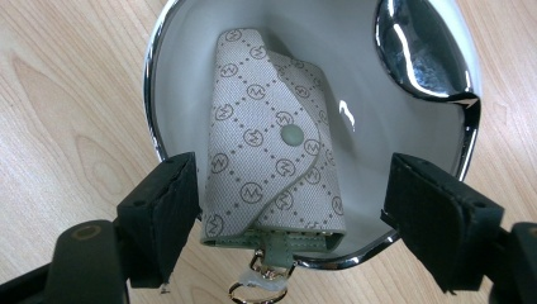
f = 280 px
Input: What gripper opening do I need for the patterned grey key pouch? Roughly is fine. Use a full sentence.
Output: The width across the patterned grey key pouch works out to 0.06 m.
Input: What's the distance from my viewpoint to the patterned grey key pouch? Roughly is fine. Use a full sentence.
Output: The camera's distance to the patterned grey key pouch comes out to 0.11 m.
